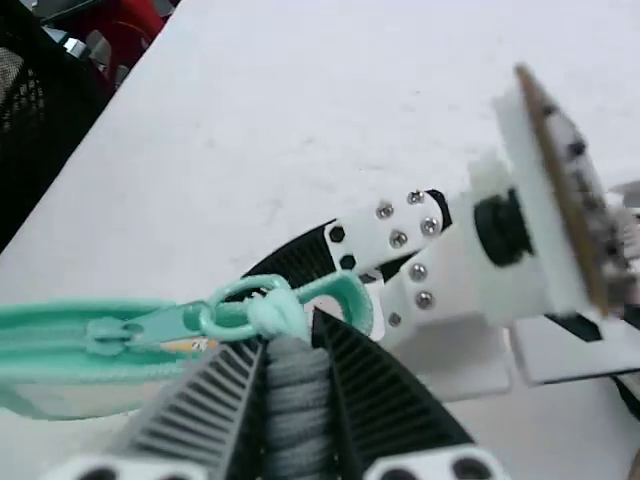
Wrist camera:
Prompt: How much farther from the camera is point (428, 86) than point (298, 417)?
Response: Roughly 0.294 metres.

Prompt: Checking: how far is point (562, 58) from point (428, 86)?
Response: Best guess: 0.106 metres.

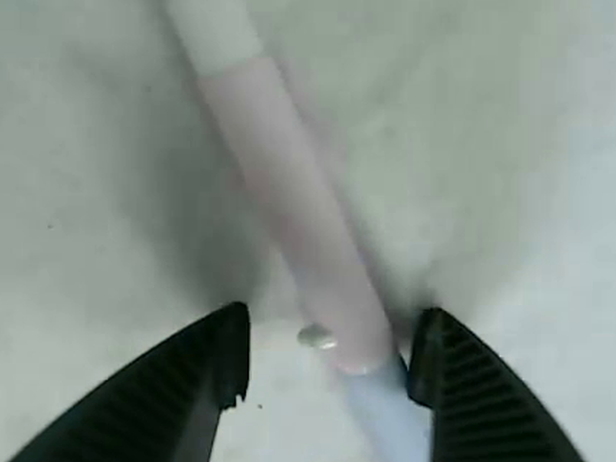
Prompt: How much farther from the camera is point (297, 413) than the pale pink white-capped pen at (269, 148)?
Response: Roughly 0.033 metres.

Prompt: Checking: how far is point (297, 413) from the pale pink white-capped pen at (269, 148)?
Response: Best guess: 0.067 metres.

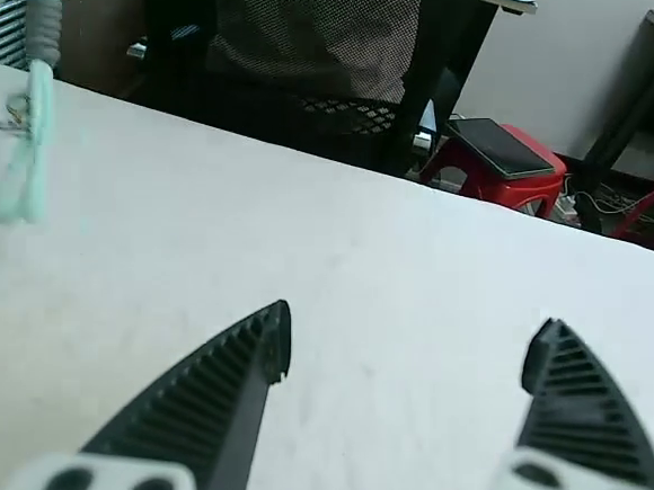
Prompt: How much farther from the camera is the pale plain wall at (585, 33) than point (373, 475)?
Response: Roughly 1.529 metres.

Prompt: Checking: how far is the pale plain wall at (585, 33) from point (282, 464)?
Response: Best guess: 2.010 metres.

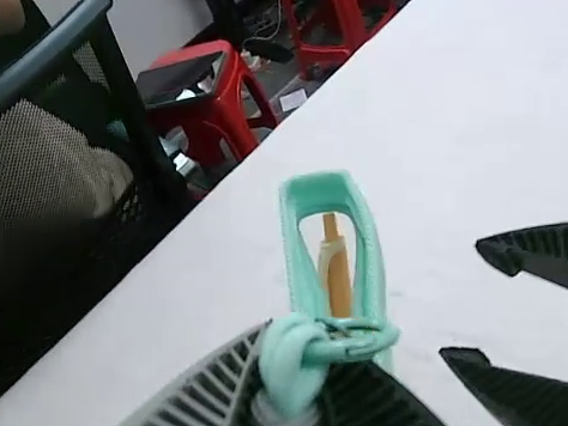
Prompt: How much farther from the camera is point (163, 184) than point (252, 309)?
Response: Roughly 0.285 metres.

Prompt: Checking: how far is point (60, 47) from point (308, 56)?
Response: Best guess: 1.471 metres.

